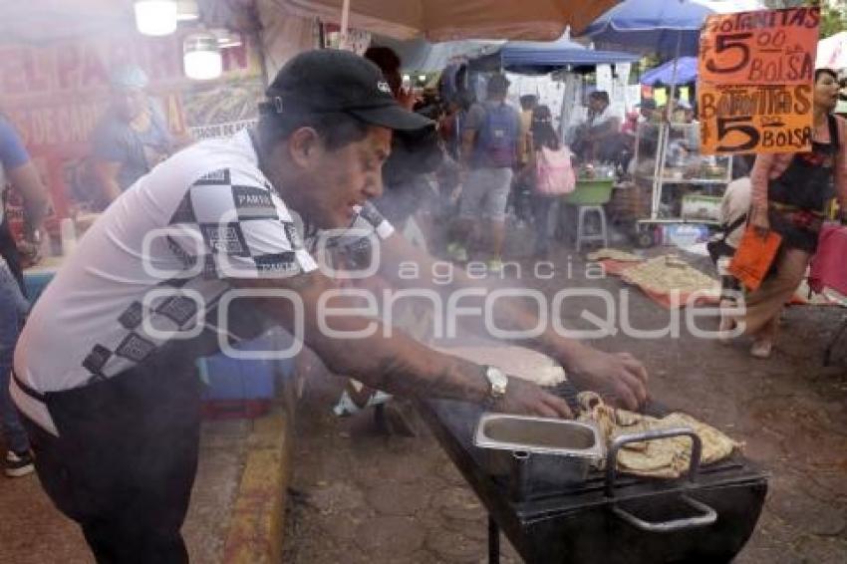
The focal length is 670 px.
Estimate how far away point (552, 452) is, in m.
1.916
